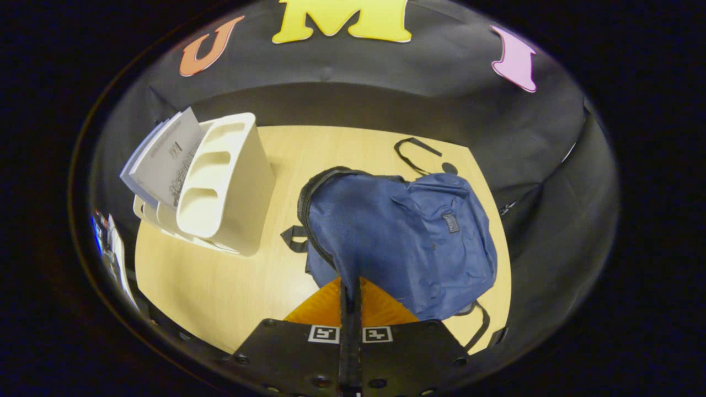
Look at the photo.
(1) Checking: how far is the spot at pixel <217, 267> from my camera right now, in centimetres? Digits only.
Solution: 31.3
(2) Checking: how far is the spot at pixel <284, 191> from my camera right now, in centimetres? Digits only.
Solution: 41.8
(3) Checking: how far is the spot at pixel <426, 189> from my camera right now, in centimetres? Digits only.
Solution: 38.1
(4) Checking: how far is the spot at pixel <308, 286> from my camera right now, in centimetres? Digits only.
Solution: 31.3
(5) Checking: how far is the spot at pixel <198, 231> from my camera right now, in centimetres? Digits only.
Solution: 19.5
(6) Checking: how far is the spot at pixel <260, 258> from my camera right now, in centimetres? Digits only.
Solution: 33.3
